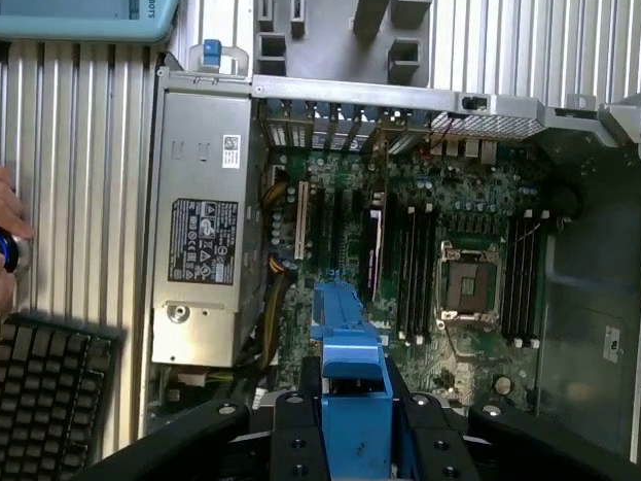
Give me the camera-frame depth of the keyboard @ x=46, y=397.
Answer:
~44cm
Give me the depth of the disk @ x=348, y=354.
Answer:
~12cm
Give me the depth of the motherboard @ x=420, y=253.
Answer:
~46cm
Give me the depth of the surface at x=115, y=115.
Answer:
~47cm
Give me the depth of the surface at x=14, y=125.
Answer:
~47cm
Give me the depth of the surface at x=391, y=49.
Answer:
~46cm
